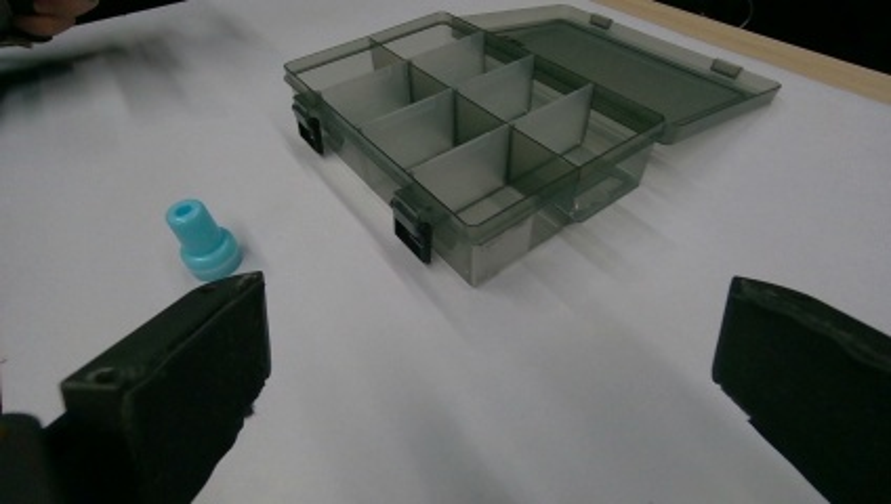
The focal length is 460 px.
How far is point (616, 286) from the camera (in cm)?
21.4
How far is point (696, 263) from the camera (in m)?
0.22
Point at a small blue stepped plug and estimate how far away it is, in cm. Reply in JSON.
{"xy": [209, 250], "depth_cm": 22.1}
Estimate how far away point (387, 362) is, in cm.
19.4
